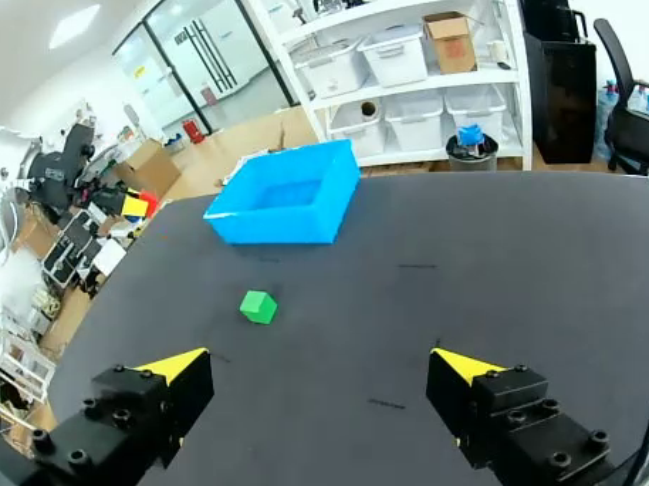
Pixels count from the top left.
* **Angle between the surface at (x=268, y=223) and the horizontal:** 90°
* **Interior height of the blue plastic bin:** 7.0 cm
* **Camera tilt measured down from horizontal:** 41°
